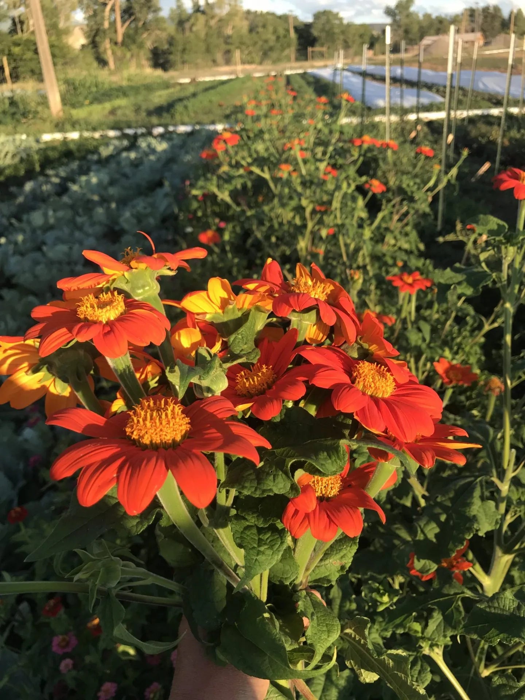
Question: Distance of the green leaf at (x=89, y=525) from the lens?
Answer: 24.3cm

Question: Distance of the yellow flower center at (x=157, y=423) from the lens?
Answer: 23.8cm

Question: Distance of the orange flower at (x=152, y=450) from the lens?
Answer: 23.5cm

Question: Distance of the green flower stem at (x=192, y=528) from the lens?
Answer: 25.2cm

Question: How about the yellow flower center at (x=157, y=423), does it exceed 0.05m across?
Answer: No

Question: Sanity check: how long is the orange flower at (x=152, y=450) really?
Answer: 7.8cm

